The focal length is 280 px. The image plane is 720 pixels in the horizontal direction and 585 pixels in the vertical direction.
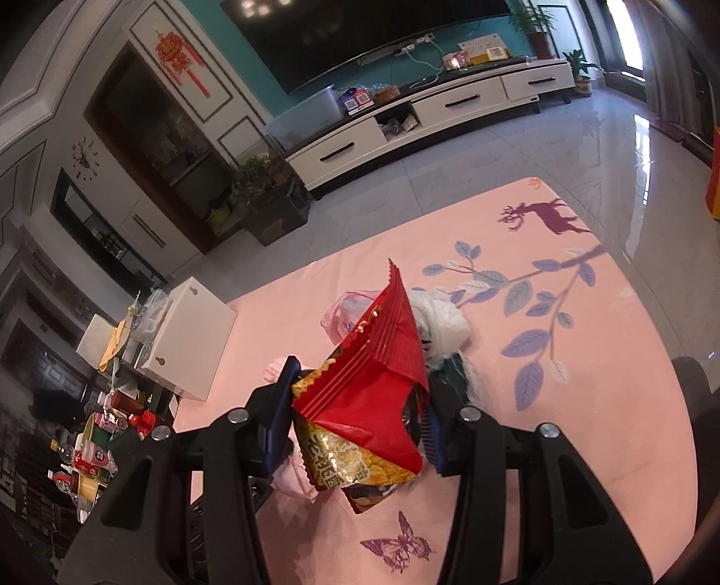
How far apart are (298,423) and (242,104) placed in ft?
6.943

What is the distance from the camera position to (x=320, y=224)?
5.082ft

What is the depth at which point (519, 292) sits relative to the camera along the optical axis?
24.7 centimetres

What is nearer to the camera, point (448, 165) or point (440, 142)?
point (448, 165)

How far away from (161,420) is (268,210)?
1.427m

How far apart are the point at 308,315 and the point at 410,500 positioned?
0.279m

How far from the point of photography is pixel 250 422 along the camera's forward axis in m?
0.072

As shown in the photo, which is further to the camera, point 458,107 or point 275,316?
point 458,107

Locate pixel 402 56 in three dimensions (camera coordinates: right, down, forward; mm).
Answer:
(290, -1497, 1265)

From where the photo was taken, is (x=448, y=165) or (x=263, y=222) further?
(x=263, y=222)

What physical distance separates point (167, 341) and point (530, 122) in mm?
1936

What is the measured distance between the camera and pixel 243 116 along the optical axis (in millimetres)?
1567

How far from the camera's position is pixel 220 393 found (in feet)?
1.253

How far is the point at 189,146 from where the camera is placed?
2.777 metres

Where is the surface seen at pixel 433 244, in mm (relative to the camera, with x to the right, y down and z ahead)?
(100, -63, 353)

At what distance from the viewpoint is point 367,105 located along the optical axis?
4.504 ft

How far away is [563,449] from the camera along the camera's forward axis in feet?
0.171

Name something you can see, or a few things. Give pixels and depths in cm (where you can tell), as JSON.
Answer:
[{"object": "red snack bag", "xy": [369, 396], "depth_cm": 9.6}, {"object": "pink mat", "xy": [585, 405]}]
